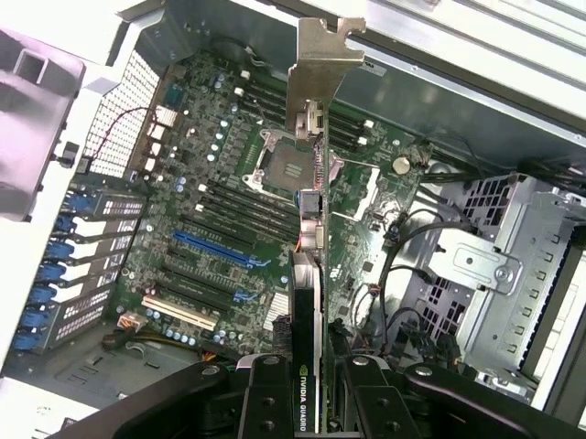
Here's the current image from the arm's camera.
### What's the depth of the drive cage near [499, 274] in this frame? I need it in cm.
Approx. 34.2 cm.

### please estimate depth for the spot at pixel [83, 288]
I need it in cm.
Approx. 33.8 cm.

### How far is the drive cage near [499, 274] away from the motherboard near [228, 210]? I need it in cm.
Approx. 28.7 cm.

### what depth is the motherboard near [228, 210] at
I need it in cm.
Approx. 41.2 cm.

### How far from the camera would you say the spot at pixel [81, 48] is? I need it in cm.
Approx. 42.4 cm.

